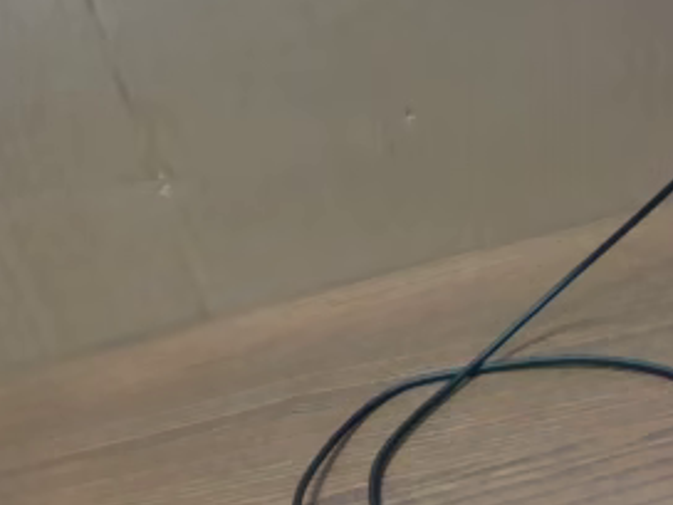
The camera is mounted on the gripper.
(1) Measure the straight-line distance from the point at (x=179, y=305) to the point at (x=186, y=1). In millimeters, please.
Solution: 235 millimeters
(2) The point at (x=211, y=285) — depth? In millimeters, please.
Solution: 647 millimeters
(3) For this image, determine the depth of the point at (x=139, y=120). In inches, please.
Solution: 23.7 inches
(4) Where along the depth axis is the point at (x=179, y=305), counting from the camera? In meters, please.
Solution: 0.654 meters
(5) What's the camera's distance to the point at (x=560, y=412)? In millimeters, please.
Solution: 418 millimeters
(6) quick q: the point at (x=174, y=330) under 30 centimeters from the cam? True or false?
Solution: false
